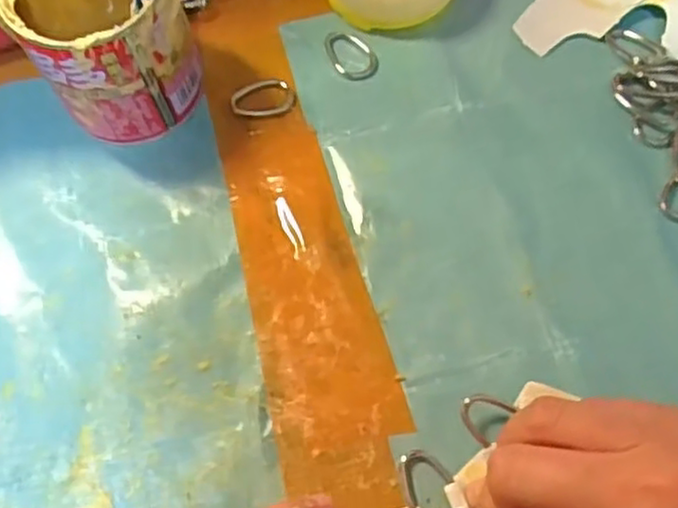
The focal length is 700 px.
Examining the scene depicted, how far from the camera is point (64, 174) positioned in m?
0.314

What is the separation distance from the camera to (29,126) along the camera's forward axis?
32.2 cm

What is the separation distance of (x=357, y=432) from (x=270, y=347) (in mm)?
49

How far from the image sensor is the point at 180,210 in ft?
1.002

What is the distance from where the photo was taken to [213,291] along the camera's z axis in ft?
0.954

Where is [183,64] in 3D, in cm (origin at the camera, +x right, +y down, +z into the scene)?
(-6.6, -8.1, 30.1)

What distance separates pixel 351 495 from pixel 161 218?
13.9cm

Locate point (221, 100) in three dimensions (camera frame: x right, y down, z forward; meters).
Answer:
(-0.054, -0.071, 0.326)

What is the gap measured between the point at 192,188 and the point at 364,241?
0.080 metres

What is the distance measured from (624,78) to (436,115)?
0.282ft

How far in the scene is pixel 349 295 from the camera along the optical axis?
0.956 ft

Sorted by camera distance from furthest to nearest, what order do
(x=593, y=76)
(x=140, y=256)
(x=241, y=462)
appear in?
(x=593, y=76), (x=140, y=256), (x=241, y=462)

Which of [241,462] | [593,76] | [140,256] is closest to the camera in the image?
[241,462]

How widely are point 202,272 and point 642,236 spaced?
18.7cm

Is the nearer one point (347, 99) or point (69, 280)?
point (69, 280)

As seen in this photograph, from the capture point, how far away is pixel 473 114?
32.0 centimetres

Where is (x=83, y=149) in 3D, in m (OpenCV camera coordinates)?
(-0.115, -0.047, 0.318)

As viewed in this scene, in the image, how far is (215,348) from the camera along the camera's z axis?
28.4 cm

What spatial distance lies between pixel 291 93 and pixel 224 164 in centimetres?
4.7

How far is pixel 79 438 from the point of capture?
27.0 centimetres

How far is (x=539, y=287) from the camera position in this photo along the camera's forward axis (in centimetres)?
28.9

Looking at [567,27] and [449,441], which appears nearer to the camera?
[449,441]

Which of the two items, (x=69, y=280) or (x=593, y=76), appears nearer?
(x=69, y=280)
